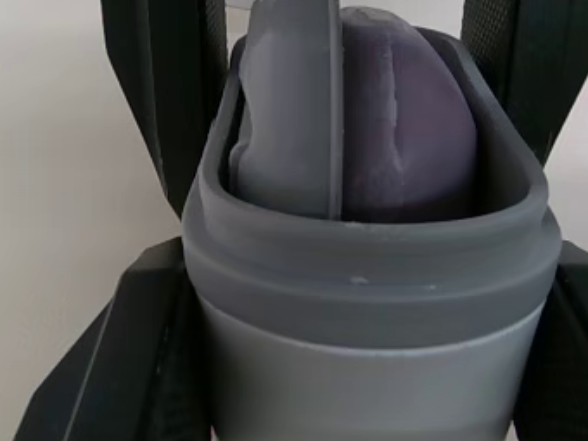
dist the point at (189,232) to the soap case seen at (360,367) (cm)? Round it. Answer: 2
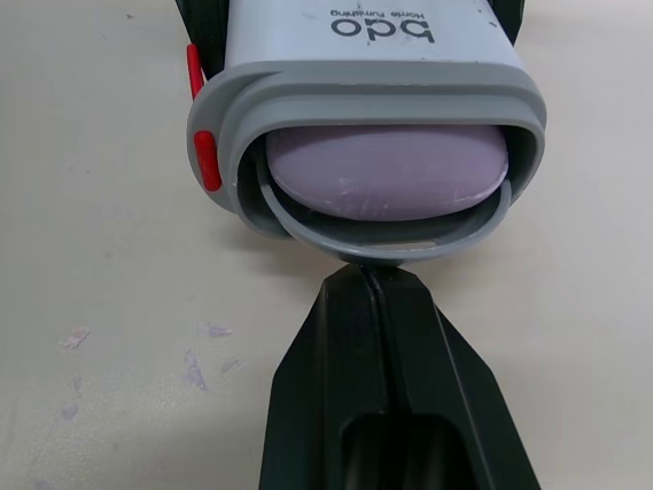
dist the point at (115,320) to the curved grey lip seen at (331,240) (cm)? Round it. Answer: 6
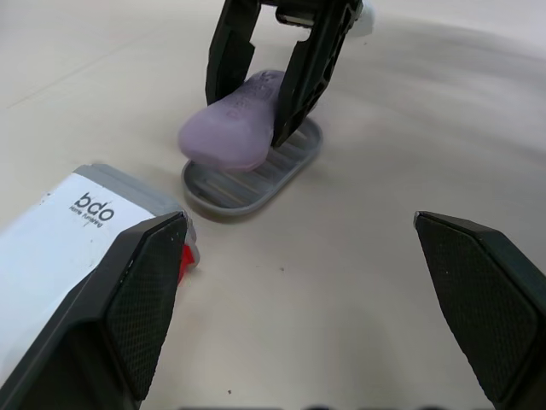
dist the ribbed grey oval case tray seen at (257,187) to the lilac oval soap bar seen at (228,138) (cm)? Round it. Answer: 4
